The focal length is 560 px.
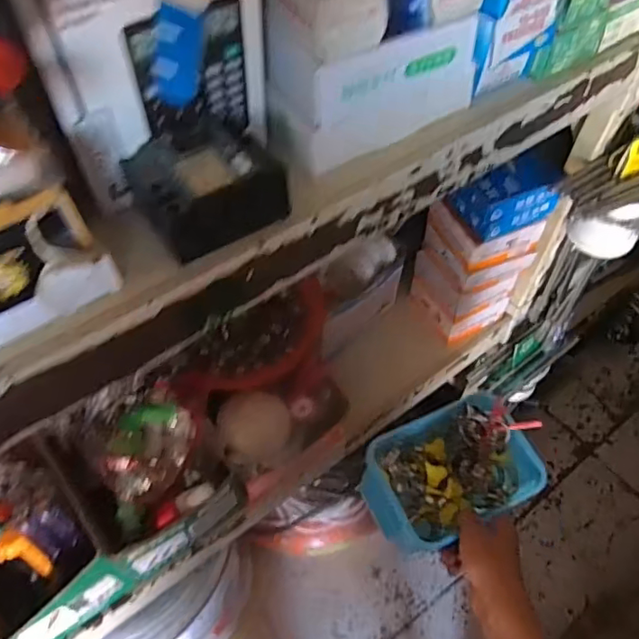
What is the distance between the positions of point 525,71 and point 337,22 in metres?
0.21

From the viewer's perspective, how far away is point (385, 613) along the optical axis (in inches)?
51.33

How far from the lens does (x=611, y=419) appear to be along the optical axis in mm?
1668

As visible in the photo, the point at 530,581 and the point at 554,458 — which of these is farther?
the point at 554,458

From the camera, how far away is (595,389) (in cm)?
173.7

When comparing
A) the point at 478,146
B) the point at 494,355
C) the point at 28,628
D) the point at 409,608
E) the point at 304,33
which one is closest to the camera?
the point at 304,33

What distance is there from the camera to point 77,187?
336 mm

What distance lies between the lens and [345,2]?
0.32 metres

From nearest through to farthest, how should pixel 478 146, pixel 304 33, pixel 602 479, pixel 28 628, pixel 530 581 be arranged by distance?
pixel 304 33 → pixel 478 146 → pixel 28 628 → pixel 530 581 → pixel 602 479

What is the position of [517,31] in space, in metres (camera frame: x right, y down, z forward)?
(0.145, -0.207, 0.416)

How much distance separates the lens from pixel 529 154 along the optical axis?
0.62 m

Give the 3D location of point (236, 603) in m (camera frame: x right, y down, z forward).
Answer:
(-0.185, 0.642, 1.217)

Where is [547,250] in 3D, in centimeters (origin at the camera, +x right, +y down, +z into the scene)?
(30.3, -8.9, 73.4)

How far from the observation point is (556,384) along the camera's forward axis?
5.317 feet

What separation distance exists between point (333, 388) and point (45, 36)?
0.47 m

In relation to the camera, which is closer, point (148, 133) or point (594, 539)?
point (148, 133)

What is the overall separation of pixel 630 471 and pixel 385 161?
1592 millimetres

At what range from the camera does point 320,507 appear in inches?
47.04

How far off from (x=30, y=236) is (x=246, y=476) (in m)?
0.41

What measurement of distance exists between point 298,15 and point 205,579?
743 mm

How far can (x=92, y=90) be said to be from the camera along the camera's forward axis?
0.30 metres

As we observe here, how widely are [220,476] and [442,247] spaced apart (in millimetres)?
403

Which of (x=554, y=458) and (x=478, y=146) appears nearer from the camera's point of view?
(x=478, y=146)
